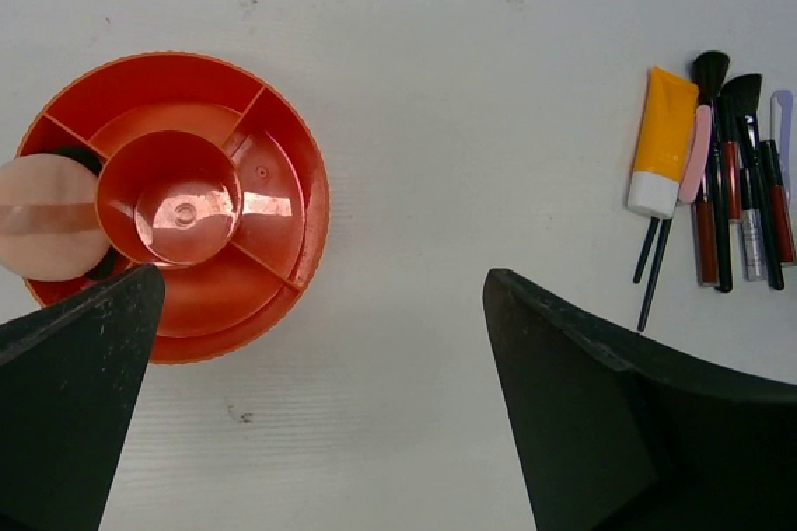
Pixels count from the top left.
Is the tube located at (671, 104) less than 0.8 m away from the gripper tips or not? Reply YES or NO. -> YES
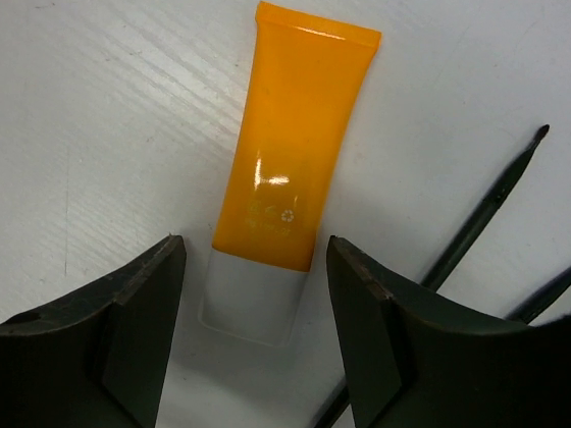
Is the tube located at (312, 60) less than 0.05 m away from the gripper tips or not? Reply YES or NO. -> NO
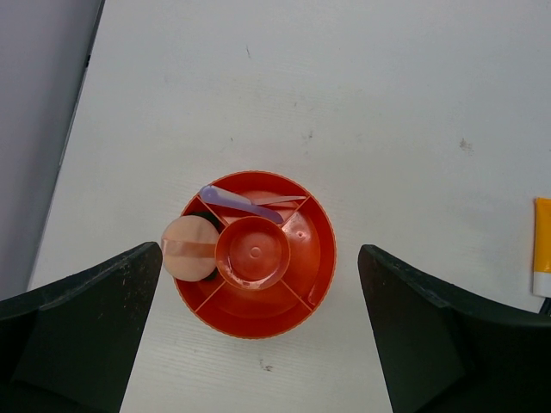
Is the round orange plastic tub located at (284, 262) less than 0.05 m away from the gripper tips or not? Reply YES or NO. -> NO
